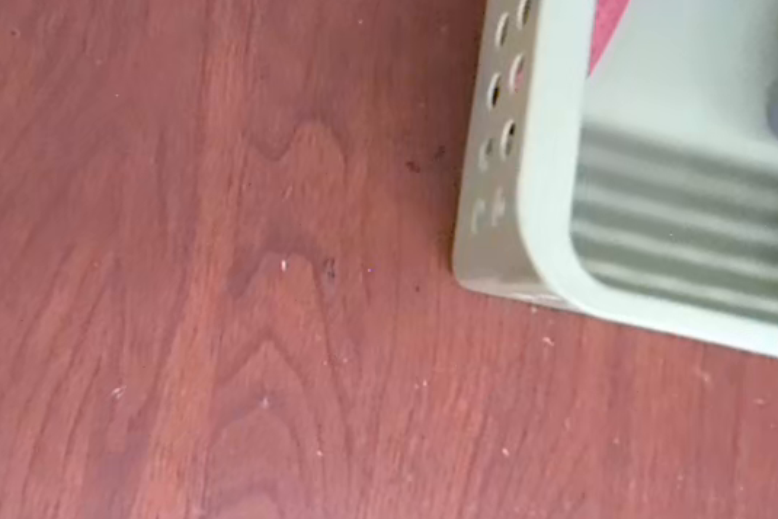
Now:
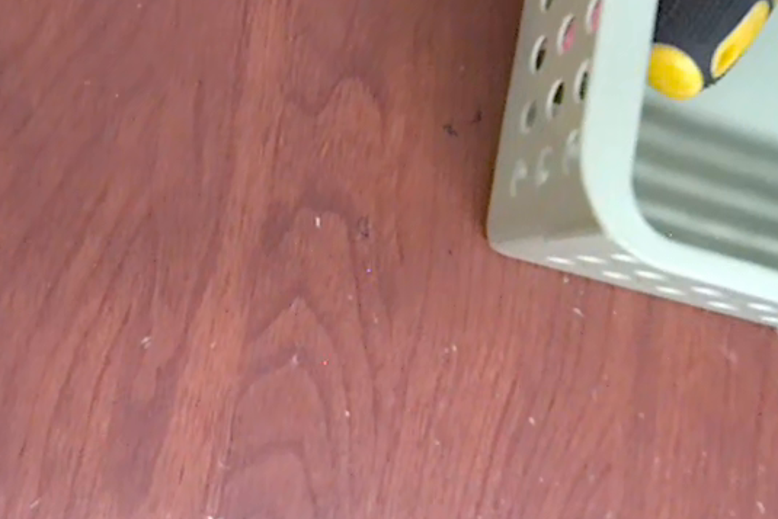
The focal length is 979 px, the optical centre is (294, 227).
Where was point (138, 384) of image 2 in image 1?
[111, 435]
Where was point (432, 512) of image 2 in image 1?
out of view
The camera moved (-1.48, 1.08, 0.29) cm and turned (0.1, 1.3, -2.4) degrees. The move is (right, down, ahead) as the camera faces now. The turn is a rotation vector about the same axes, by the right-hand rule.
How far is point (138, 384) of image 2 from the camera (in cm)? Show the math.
Match in image 1: (111, 435)
Lens distortion: small, but non-square pixels can throw off triangulation
Depth: about 24.0 cm
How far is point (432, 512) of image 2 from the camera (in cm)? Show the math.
Match in image 1: out of view, so can't triangulate
Depth: about 25.1 cm
